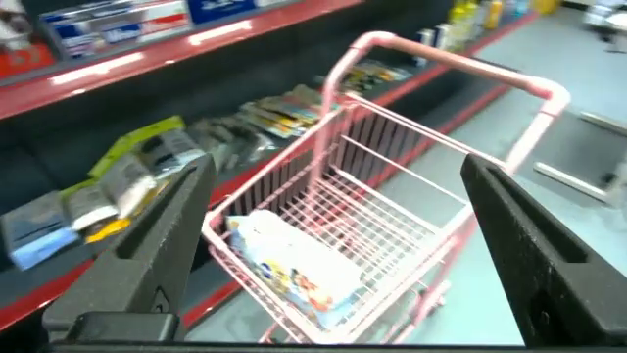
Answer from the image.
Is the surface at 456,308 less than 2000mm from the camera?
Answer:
yep
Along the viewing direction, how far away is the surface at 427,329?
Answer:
around 1092mm
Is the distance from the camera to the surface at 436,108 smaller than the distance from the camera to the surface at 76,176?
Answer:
nope
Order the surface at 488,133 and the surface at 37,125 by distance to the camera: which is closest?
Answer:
the surface at 37,125
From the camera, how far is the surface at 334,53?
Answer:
around 1329mm
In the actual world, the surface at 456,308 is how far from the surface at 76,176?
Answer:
around 1322mm
